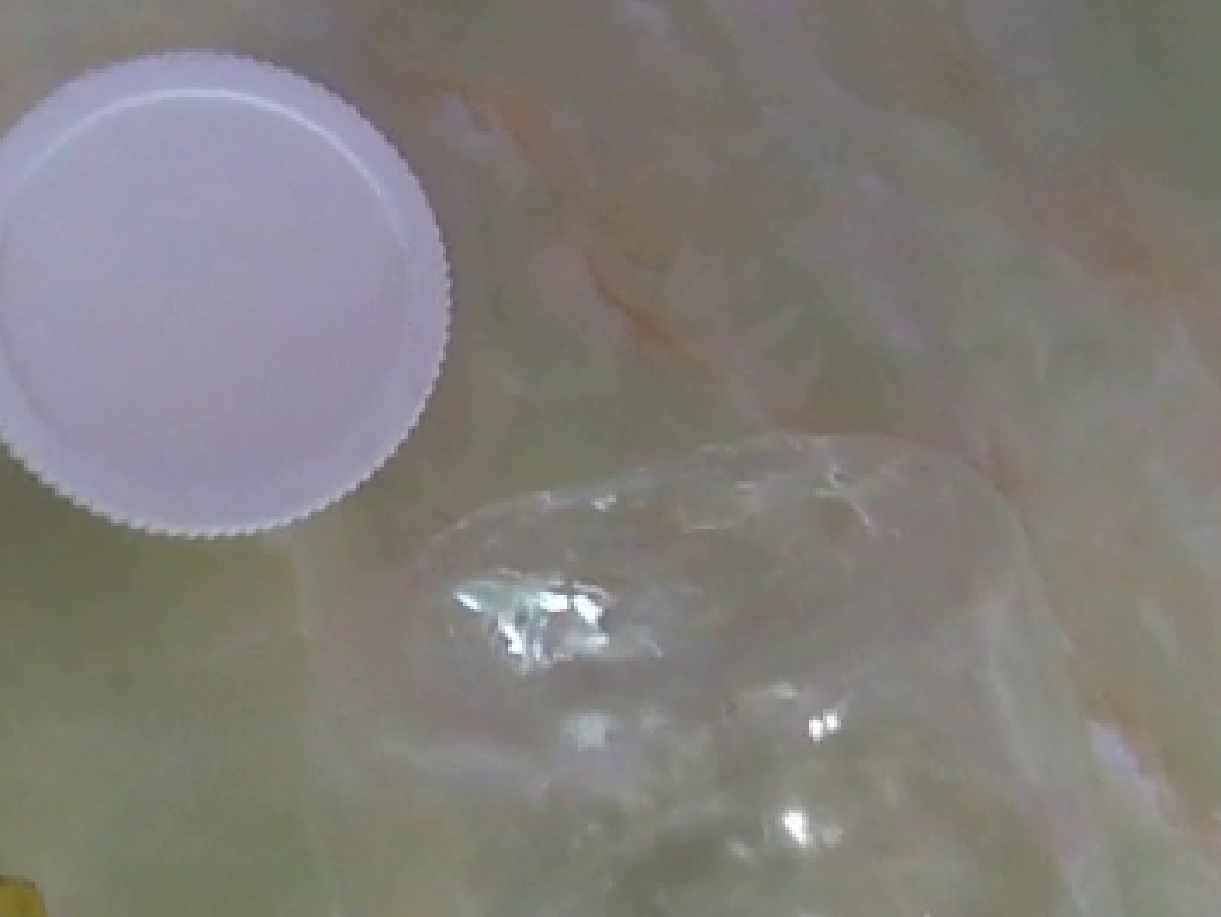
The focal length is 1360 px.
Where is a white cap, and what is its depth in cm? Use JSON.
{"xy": [198, 275], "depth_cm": 7.0}
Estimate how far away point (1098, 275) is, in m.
0.146
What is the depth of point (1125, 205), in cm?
14.7
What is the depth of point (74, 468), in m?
0.070
